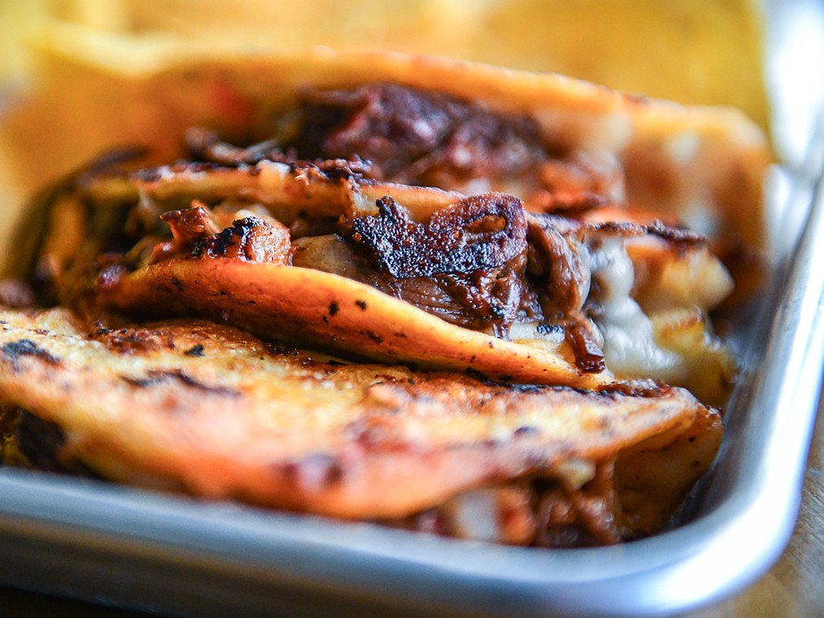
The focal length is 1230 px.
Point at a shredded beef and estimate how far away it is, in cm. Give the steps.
Location: (415, 134)
Endpoints: (294, 121), (545, 153)
Apparent size = √((545 − 294)² + (153 − 121)²) = 253 px
Actual size ≈ 4.8 cm
Distance from the camera = focal length × actual size ÷ apparent size = 1230 × 4.8 ÷ 253 = 23.3 cm
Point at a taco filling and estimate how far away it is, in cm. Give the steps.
Location: (395, 247)
Endpoints: (43, 205), (731, 284)
Apparent size = √((731 − 43)² + (284 − 205)²) = 693 px
Actual size ≈ 11.7 cm
Distance from the camera = focal length × actual size ÷ apparent size = 1230 × 11.7 ÷ 693 = 20.8 cm
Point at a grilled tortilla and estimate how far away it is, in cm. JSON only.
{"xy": [337, 425], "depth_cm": 18.0}
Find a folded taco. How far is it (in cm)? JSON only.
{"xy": [368, 287], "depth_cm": 19.1}
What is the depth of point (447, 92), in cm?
23.8
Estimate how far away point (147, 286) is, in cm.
21.0
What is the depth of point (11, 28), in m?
0.329
